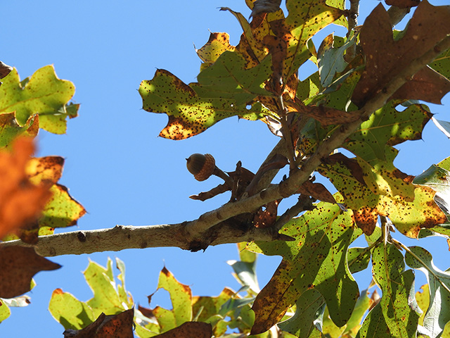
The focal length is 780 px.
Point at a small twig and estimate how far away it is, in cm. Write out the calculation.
Location: (287, 132)
Edge pixels: (280, 95), (293, 169)
Apparent size = √((293 - 280)² + (169 - 95)²) = 75 px
True size ≈ 3.5 cm
Depth = focal length × true size / apparent size = 780 × 3.5 / 75 = 36.4 cm
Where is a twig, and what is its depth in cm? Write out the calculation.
Location: (294, 211)
Edge pixels: (274, 227), (310, 198)
Apparent size = √((310 - 274)² + (227 - 198)²) = 46 px
True size ≈ 2.3 cm
Depth = focal length × true size / apparent size = 780 × 2.3 / 46 = 39.0 cm
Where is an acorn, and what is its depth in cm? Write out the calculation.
Location: (201, 165)
Edge pixels: (187, 162), (214, 169)
Apparent size = √((214 - 187)² + (169 - 162)²) = 28 px
True size ≈ 1.4 cm
Depth = focal length × true size / apparent size = 780 × 1.4 / 28 = 39.0 cm
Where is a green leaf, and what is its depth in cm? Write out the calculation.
Location: (310, 266)
Edge pixels: (258, 332), (346, 211)
Apparent size = √((346 - 258)² + (332 - 211)²) = 150 px
True size ≈ 7.8 cm
Depth = focal length × true size / apparent size = 780 × 7.8 / 150 = 40.6 cm
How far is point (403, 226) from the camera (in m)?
0.386
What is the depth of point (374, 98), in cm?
33.3
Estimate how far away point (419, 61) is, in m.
0.323
